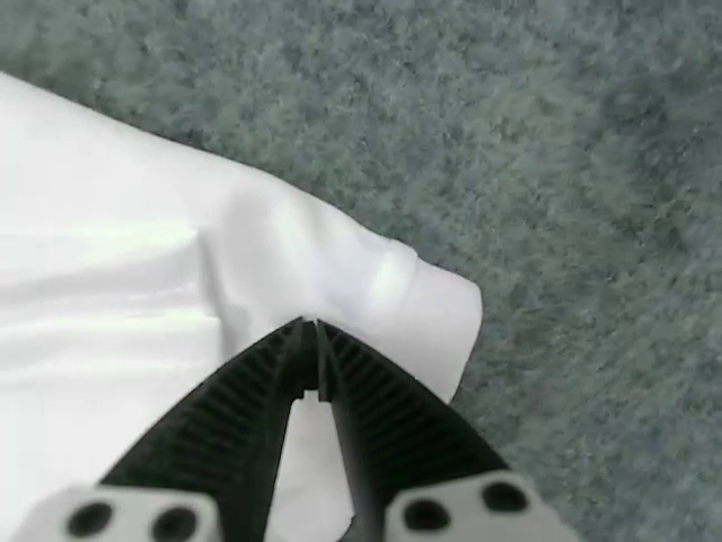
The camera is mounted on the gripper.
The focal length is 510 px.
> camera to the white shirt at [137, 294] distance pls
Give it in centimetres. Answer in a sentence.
It's 11.3 centimetres away.
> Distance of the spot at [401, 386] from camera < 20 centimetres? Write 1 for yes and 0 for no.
1
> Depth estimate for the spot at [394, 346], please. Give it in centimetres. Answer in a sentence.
I'd estimate 12.5 centimetres.
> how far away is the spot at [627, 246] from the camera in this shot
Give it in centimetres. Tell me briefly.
13.6 centimetres from the camera.
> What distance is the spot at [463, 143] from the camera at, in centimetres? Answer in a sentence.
It's 12.5 centimetres away.
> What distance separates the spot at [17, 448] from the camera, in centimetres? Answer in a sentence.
I'd estimate 12.2 centimetres.
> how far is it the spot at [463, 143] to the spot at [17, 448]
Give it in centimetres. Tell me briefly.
About 12.9 centimetres apart.
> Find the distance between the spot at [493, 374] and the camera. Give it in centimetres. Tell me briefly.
Maybe 14.2 centimetres.
